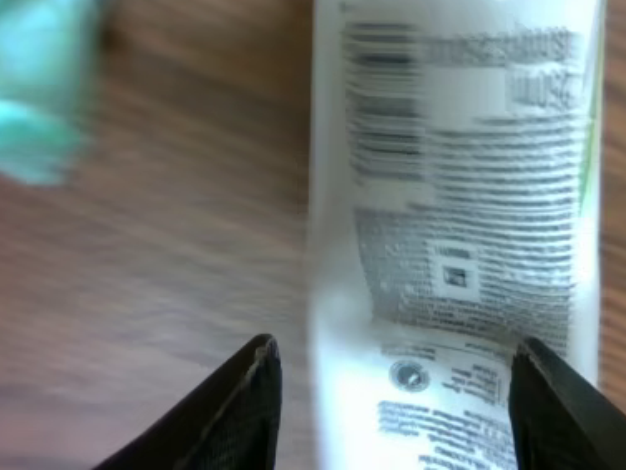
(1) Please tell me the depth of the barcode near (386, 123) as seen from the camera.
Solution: 0.100 meters.
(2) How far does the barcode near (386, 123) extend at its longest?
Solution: 0.028 meters.
